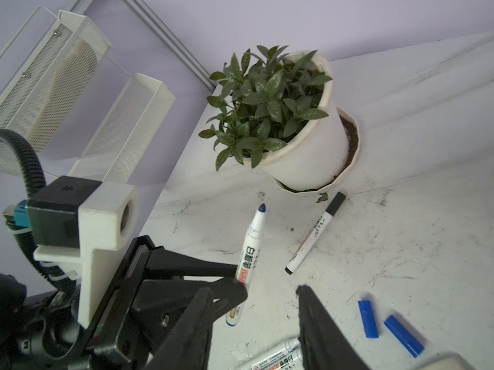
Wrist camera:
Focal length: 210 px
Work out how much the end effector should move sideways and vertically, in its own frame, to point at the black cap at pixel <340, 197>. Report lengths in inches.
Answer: right: 5.2 / down: 3.0
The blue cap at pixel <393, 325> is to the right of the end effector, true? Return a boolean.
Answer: true
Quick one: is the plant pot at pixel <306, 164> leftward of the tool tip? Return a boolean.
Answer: false
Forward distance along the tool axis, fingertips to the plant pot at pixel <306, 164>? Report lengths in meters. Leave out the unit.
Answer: 0.195
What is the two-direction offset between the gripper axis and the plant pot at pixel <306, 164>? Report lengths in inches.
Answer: right: 3.0 / down: 0.9
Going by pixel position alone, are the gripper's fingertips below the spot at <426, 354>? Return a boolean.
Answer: false
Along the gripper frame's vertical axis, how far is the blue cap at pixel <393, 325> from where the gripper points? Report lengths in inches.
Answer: down: 5.6
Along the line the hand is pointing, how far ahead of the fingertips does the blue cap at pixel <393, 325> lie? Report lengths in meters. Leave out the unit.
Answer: 0.068
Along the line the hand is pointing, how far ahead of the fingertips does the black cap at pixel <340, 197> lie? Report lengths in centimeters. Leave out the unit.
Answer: 20.1
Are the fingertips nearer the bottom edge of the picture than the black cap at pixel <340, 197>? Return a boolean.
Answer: true
